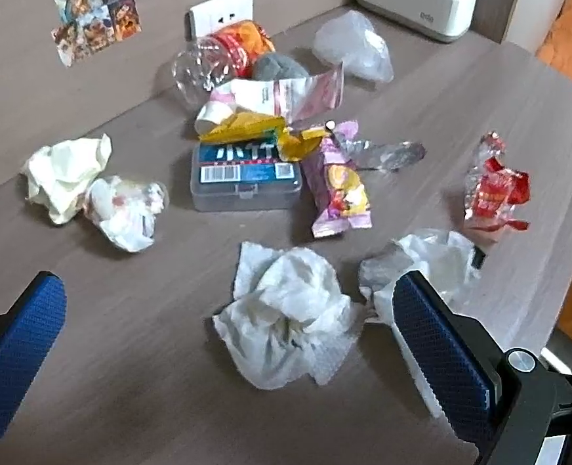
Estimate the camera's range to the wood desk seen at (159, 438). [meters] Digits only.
0.219

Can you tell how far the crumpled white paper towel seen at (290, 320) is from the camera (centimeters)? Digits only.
24.8

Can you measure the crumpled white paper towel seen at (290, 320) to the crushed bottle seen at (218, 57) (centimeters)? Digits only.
25.7

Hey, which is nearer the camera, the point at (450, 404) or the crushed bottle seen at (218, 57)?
point at (450, 404)

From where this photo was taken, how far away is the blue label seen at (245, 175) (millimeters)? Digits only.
303

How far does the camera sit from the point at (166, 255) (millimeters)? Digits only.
293

